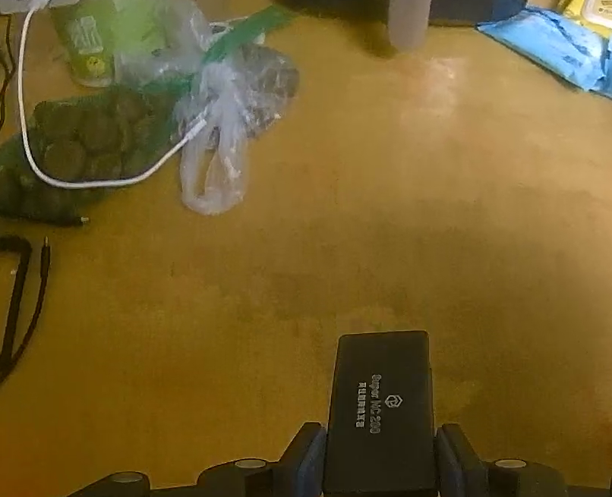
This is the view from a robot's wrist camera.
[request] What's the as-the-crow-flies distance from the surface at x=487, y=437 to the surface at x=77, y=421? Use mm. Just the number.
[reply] 237
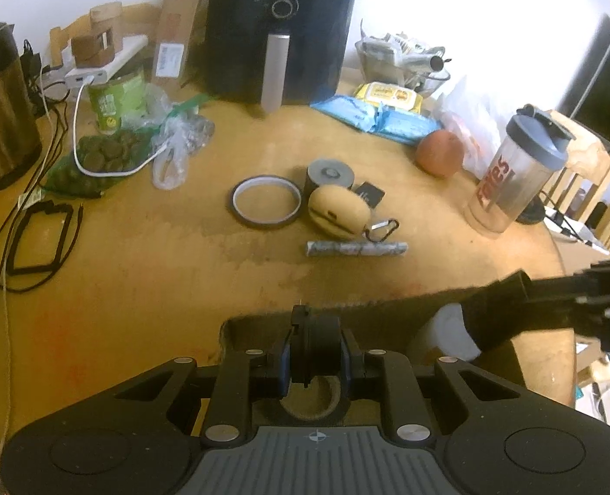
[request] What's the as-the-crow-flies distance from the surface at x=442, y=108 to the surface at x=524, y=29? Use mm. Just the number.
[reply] 595
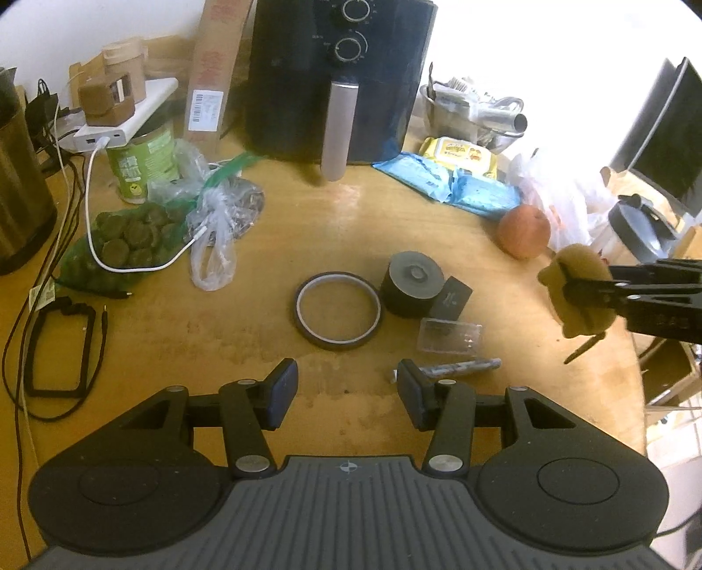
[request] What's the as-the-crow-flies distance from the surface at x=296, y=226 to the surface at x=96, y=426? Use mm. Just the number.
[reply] 311
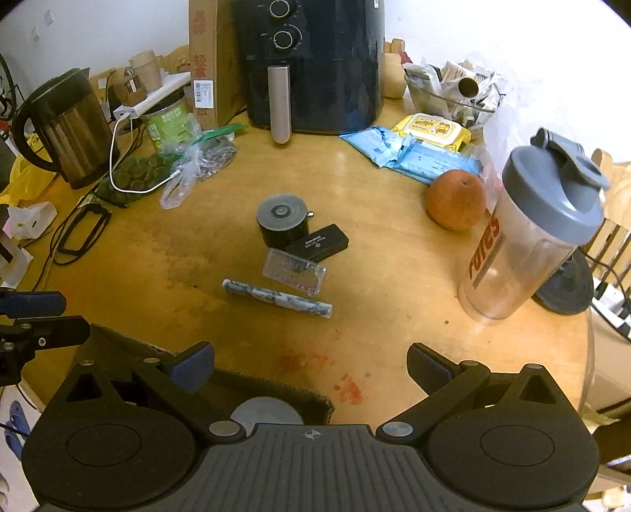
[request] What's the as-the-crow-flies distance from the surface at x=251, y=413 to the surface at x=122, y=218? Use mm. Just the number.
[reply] 400
